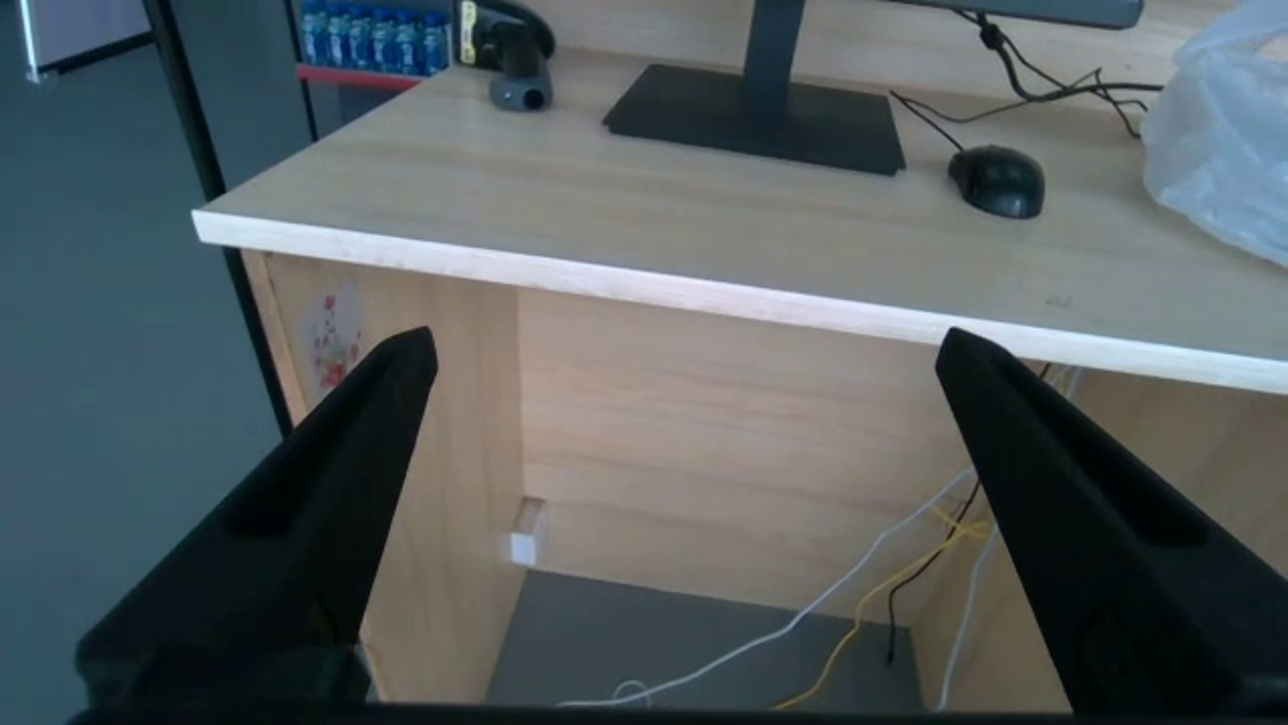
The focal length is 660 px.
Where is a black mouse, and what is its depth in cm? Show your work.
Location: (995, 172)
Edge pixels: (948, 172), (1043, 188)
Span in the image = sqrt((1043 - 948)**2 + (188 - 172)**2) = 96 px
Actual span ~ 6.6 cm
Distance from the camera = focal length * actual span / span in the image = 660 * 6.6 / 96 = 45.4 cm
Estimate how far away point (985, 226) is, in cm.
43.4
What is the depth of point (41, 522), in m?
1.42
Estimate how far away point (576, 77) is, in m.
0.62
